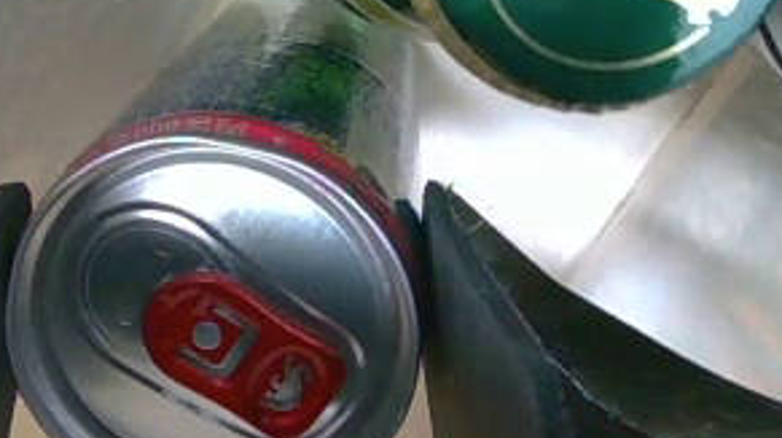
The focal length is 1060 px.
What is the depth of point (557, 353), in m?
0.086
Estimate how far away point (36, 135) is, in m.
0.212
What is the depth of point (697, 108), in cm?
25.4
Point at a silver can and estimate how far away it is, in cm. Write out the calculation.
Position in the image: (213, 310)
Edge pixels: (20, 255), (409, 244)
Size in the image = sqrt((409 - 20)^2 + (255 - 244)^2) = 389 px
Physical size ≈ 4.8 cm
Depth = focal length * physical size / size in the image = 1060 * 4.8 / 389 = 13.1 cm
